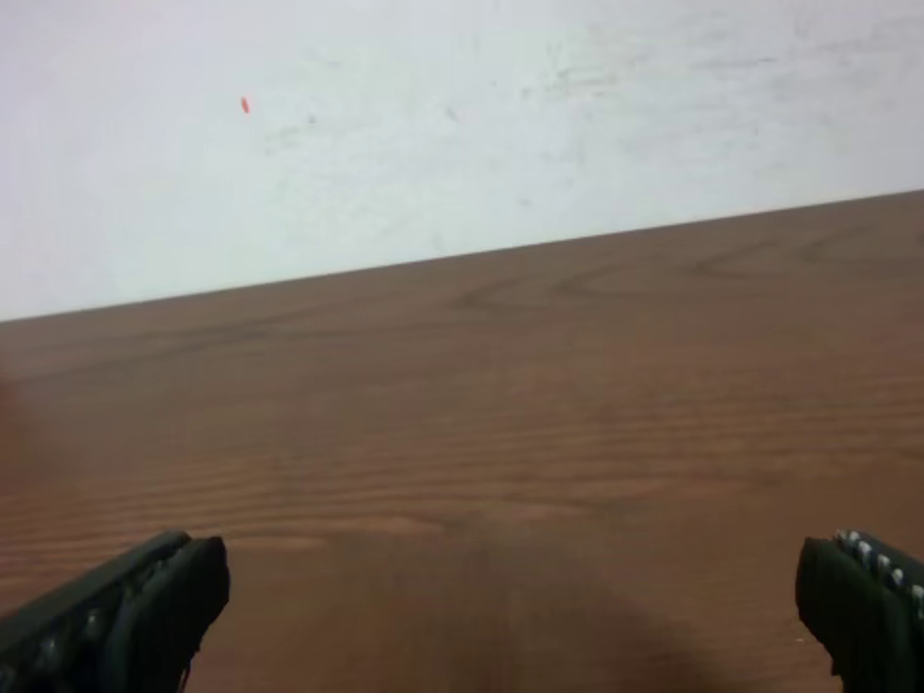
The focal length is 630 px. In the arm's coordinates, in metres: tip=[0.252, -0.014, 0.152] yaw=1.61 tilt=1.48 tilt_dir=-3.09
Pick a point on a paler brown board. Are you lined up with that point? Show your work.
Paler brown board: pixel (514, 451)
Spot straight below the gripper: below the image
Offset right in the image ≈ -0.021 m
Offset up in the image ≈ 0.218 m
Image right, in the arm's axes = (cos(yaw), sin(yaw)) = (cos(1.61), sin(1.61)) = (-0.039, 0.999)
Image up, in the arm's axes = (-sin(yaw), cos(yaw)) = (-0.999, -0.039)
Move = offset right * image right + offset up * image up = -0.021 * (-0.039, 0.999) + 0.218 * (-0.999, -0.039) = (-0.217, -0.029) m
Target = tip + move = (0.252, -0.014) + (-0.217, -0.029) = (0.035, -0.043) m
Length of the move = sqrt((-0.217)^2 + (-0.029)^2) = 0.219 m
Lined up (within 0.02 m)? 0.219 >= 0.02, so no
